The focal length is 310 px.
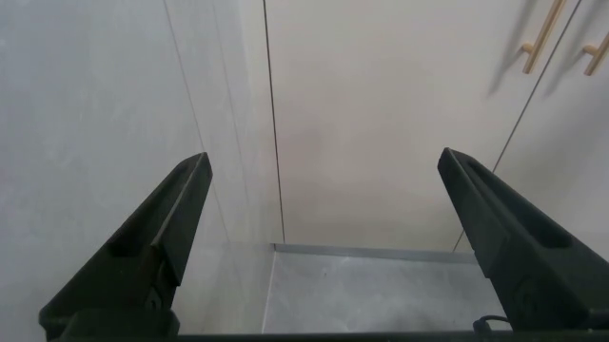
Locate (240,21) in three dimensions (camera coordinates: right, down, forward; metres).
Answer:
(-0.083, -0.206, 0.413)

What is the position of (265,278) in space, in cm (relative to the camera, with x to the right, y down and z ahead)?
(-8.4, 23.1, 69.8)

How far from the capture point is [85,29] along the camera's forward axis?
5.98 inches

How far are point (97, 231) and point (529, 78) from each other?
54.3cm

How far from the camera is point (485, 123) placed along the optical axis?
0.50 metres

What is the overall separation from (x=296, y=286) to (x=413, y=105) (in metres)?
0.51

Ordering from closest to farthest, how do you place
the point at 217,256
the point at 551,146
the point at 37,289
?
the point at 37,289 < the point at 217,256 < the point at 551,146

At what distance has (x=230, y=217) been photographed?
41.5 centimetres

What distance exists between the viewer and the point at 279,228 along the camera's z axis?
2.301 feet

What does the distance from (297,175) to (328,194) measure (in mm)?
80

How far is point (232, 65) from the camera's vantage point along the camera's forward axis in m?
0.39

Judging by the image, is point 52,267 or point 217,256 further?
point 217,256

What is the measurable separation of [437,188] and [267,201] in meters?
0.34

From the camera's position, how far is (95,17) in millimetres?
158

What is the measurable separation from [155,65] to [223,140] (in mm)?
157

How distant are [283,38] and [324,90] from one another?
0.10 m

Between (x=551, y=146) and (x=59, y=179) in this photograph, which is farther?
(x=551, y=146)

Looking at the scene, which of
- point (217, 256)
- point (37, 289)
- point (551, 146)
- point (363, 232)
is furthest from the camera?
point (363, 232)

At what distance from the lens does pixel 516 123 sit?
1.621 ft

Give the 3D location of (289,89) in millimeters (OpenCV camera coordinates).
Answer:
(-19, -131, 472)

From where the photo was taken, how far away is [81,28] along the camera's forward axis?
0.491 ft

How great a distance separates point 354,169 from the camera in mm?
576

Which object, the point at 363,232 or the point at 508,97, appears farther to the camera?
the point at 363,232
